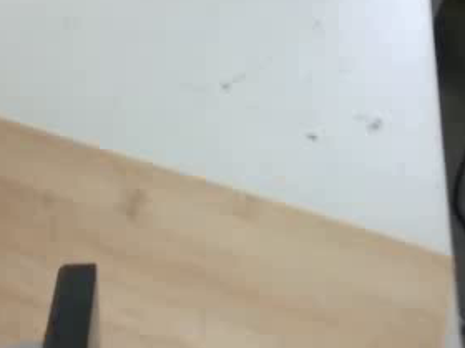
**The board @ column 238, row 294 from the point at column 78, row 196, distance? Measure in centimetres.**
Just about 11.4cm.

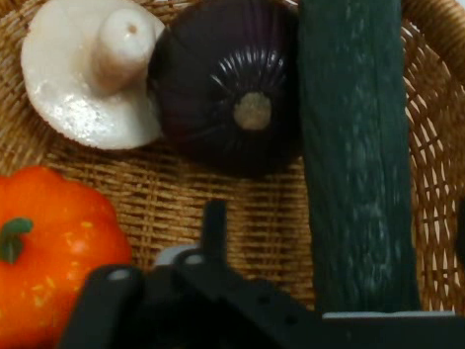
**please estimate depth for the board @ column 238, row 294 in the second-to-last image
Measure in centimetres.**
Roughly 56.9cm.

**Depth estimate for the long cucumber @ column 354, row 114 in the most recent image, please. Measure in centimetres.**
20.6cm, roughly.

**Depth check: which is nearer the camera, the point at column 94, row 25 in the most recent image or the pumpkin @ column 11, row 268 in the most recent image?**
the pumpkin @ column 11, row 268 in the most recent image

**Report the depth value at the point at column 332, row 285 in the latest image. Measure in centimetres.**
Approximately 19.9cm.

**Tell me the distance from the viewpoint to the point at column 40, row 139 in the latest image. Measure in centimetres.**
That's 30.9cm.

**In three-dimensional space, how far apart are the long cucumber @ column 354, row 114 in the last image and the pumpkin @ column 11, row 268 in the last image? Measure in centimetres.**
roughly 14.1cm

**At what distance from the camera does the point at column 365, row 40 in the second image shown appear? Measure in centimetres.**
Roughly 21.3cm.

